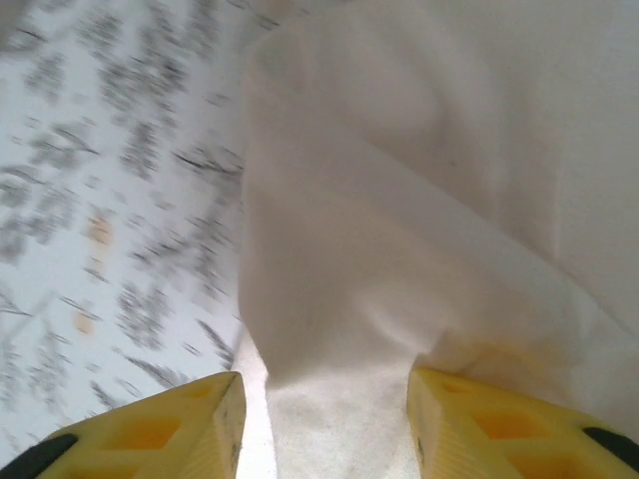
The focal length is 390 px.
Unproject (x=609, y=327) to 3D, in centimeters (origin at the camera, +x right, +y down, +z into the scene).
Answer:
(5.6, 1.7, 7.5)

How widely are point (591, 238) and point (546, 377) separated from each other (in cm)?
3.0

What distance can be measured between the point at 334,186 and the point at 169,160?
57 millimetres

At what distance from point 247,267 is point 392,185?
4.8 centimetres

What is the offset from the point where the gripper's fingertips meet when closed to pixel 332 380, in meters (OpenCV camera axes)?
(0.001, 0.001, 0.006)

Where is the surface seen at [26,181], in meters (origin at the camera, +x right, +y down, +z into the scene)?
(-0.115, -0.023, 0.150)

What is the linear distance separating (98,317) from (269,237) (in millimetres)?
90

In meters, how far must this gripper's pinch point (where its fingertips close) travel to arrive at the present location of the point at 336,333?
0.013

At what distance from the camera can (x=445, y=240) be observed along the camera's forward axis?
8.1cm

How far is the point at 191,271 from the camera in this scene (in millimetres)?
121

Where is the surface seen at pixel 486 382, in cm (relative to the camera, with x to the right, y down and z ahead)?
(3.6, 3.2, 8.5)

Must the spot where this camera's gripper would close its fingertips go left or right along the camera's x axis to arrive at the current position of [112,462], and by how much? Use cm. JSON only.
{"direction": "left", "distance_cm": 3.2}

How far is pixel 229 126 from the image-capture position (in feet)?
0.343

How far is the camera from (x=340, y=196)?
89 mm

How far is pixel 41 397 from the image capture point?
0.177 m

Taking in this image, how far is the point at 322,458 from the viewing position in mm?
109

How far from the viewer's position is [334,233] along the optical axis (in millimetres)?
93

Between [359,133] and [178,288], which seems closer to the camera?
[359,133]

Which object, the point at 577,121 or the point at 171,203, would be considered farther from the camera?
the point at 171,203

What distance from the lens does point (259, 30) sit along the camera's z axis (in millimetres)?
95

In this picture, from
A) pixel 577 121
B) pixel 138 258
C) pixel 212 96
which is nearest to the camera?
pixel 577 121

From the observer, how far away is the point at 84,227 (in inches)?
5.50

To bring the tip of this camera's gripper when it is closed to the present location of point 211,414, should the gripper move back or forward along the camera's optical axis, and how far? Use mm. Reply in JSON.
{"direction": "back", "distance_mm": 24}

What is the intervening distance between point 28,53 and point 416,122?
0.139 meters

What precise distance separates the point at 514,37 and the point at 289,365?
0.090 meters

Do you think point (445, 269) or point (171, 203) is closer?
point (445, 269)

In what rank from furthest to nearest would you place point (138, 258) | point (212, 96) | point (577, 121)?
point (138, 258)
point (212, 96)
point (577, 121)
